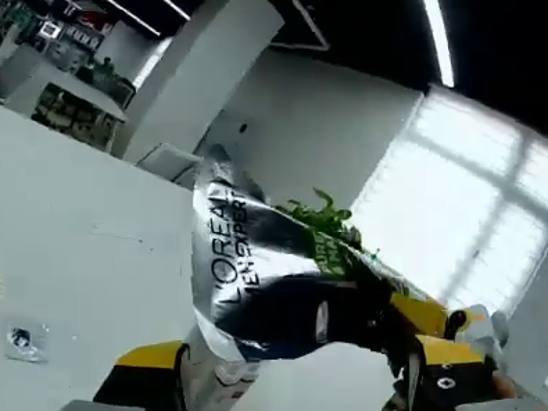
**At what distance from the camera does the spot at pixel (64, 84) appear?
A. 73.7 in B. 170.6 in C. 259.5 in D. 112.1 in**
A

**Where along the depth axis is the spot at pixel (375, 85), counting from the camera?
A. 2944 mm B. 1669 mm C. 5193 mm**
A

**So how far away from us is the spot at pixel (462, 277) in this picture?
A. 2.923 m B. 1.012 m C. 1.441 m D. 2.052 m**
D

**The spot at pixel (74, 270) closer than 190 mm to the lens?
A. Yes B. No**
B

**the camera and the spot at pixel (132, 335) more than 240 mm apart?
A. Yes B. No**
A

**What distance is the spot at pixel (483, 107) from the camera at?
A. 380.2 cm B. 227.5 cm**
B

